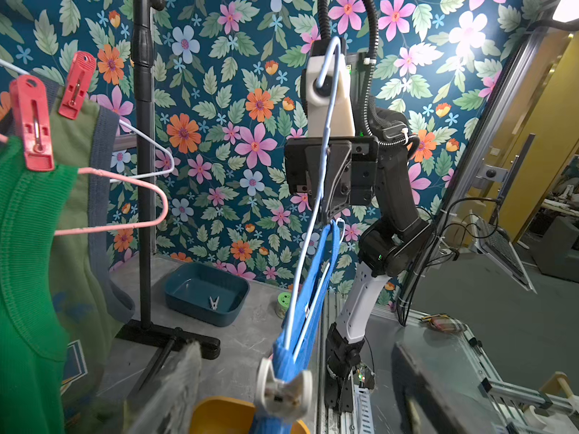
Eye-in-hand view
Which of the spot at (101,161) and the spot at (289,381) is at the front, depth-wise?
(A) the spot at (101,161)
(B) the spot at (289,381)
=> B
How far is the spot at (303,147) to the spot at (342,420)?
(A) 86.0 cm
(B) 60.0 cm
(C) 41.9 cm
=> B
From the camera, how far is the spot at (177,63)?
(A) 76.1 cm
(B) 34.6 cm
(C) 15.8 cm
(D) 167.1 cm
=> A
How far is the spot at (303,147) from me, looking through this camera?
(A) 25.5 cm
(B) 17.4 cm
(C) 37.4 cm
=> A
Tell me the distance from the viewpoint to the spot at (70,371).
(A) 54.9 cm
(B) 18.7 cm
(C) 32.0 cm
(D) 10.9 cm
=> C
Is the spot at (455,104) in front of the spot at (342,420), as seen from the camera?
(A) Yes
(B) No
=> B
